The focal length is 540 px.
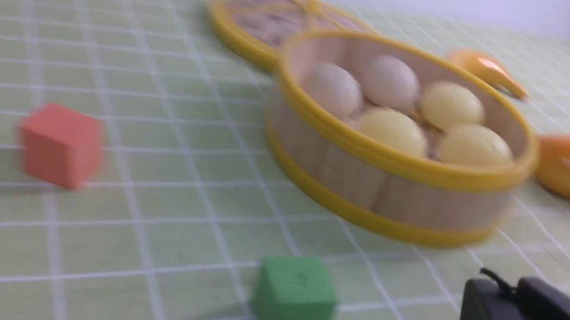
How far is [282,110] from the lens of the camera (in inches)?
16.19

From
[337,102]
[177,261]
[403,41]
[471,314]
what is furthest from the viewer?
[403,41]

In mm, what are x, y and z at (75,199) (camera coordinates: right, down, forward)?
(-130, 25, 337)

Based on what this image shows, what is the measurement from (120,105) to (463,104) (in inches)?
11.64

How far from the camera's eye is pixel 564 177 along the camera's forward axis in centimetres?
48.3

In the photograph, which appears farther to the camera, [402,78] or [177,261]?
[402,78]

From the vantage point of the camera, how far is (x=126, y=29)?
0.544 meters

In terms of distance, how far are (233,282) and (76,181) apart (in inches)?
4.67

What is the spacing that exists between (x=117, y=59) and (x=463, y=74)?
1.060 ft

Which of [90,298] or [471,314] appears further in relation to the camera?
[90,298]

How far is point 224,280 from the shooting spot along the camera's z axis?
1.031 feet

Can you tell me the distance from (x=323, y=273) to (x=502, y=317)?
0.201 metres

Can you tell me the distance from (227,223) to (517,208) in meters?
0.268

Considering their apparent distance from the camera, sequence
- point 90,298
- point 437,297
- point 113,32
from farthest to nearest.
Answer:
1. point 113,32
2. point 437,297
3. point 90,298

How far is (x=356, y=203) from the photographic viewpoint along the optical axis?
1.259ft

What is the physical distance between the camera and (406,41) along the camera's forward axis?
750mm

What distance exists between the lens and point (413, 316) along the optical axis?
1.084 ft

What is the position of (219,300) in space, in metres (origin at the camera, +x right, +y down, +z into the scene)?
(-0.037, 0.080, 0.301)

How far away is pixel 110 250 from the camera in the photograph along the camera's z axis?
12.22 inches

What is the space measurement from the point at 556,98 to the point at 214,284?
0.611 m

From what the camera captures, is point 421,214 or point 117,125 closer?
point 421,214

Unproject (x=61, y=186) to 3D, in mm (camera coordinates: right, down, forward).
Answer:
(-140, 17, 341)

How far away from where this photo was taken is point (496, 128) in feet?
1.610
